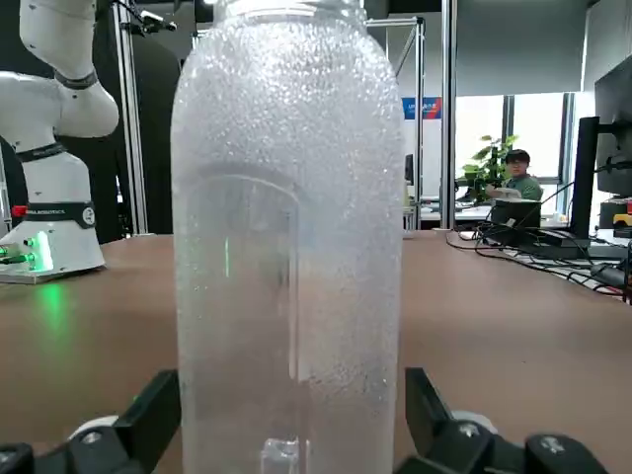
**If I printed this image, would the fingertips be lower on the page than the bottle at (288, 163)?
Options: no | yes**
yes

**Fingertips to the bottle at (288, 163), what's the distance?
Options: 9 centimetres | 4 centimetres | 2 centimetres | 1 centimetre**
9 centimetres

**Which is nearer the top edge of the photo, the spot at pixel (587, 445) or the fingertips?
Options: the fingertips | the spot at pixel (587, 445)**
the fingertips

